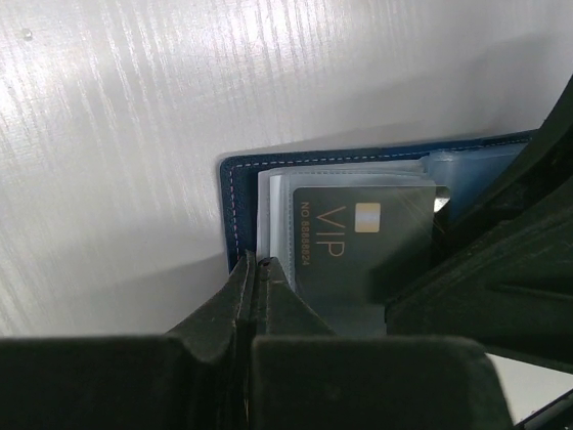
closer: pixel (547, 319) or pixel (397, 3): pixel (547, 319)
pixel (296, 40) compared to pixel (414, 98), nearer: pixel (296, 40)
lens-to-pixel (347, 173) distance (inches): 6
pixel (383, 213) camera depth (inches): 6
